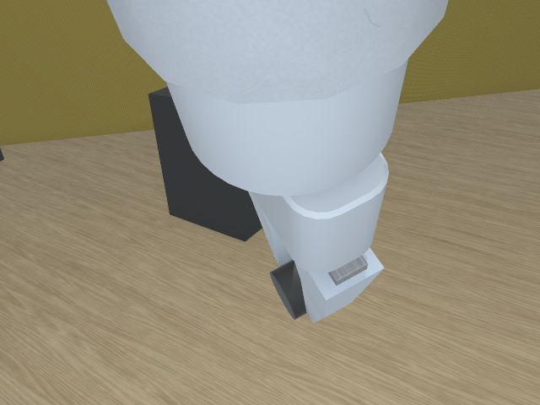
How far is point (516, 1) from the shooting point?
3.379 m

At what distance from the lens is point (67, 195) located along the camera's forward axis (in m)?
2.571

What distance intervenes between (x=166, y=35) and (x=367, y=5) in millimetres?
38

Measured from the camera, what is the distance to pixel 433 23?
10.4 centimetres

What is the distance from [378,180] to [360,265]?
0.048 metres

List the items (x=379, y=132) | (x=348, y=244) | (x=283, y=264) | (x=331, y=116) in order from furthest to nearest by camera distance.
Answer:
(x=283, y=264), (x=348, y=244), (x=379, y=132), (x=331, y=116)

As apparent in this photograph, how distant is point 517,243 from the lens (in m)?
1.989

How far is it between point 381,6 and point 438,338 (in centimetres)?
163.6

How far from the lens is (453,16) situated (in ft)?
11.008

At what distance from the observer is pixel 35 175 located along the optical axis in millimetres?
2818

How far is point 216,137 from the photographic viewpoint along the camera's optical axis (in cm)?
12.6

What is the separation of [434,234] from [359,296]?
0.548 m

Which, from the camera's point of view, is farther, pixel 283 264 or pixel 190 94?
pixel 283 264

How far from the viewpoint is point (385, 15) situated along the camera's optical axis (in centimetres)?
8.7

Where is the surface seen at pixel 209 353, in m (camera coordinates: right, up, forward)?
(-0.196, -0.492, 1.548)

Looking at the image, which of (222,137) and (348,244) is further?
(348,244)

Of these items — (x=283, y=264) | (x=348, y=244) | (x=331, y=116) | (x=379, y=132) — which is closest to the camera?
(x=331, y=116)

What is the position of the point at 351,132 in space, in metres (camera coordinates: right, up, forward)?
(0.021, 0.018, 0.123)

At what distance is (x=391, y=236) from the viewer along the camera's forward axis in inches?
81.82

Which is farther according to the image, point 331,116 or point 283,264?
point 283,264

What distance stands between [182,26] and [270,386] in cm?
145.9

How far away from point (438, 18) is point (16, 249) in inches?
93.00

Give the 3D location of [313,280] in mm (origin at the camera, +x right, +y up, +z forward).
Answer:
(17, -31, 188)
